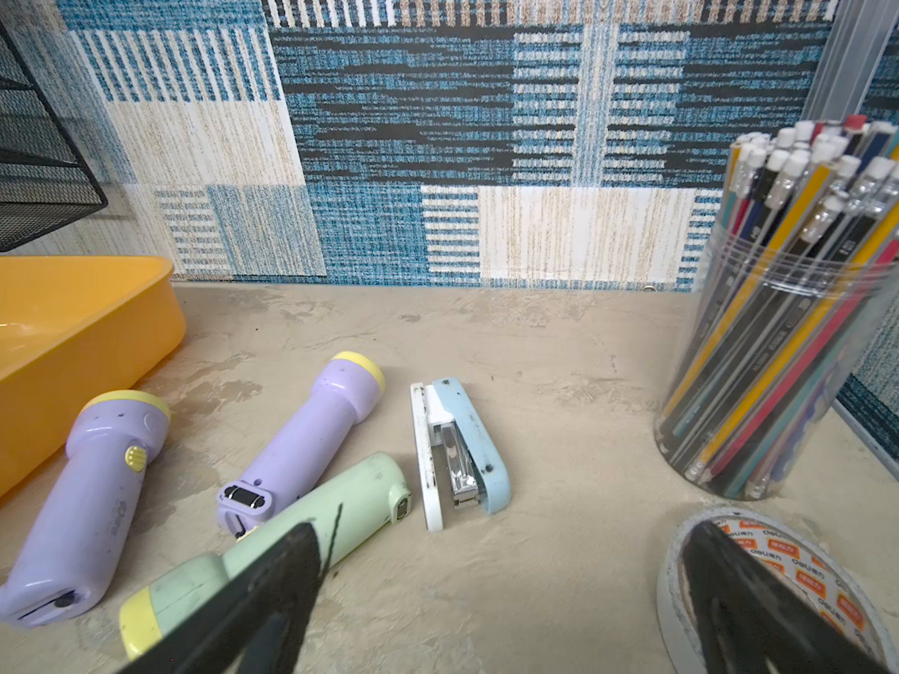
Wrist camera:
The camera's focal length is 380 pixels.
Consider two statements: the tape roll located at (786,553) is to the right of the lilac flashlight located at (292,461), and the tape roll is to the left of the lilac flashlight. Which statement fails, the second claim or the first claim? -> the second claim
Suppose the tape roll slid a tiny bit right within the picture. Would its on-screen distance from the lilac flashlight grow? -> yes
